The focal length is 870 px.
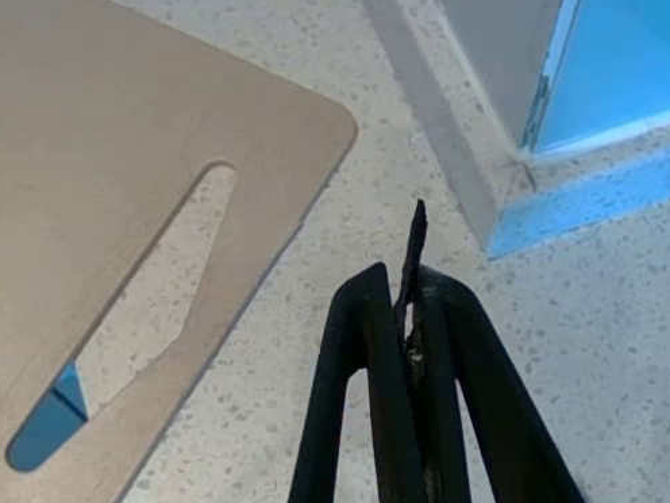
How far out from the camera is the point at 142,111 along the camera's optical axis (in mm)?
410

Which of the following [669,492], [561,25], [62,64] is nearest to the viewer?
[561,25]

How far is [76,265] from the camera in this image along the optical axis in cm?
37.5

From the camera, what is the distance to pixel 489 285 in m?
0.36

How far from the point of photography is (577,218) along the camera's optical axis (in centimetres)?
36.3

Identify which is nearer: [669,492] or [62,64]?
[669,492]

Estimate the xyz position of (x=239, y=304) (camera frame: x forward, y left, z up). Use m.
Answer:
(0.365, 0.040, -0.023)

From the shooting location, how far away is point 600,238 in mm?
373

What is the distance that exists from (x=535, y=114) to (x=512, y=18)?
36 millimetres

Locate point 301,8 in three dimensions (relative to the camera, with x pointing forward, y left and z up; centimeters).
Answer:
(43.8, 1.7, 11.9)

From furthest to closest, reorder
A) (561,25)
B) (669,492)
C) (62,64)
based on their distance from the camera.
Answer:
(62,64) > (669,492) > (561,25)

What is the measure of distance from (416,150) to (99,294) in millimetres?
155

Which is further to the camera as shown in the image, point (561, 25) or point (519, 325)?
point (519, 325)

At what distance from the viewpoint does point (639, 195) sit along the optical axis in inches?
14.34

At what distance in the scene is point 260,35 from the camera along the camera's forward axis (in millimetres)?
431

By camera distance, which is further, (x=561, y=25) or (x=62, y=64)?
(x=62, y=64)

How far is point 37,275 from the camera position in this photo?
37.3 centimetres

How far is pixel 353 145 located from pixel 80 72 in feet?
0.45

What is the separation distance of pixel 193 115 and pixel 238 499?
18.0 cm

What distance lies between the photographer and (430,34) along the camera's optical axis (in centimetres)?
36.3

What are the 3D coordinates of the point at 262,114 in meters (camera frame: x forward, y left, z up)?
(0.409, 0.034, 0.063)

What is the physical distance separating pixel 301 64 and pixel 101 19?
0.339 feet

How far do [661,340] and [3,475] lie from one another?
26.9cm
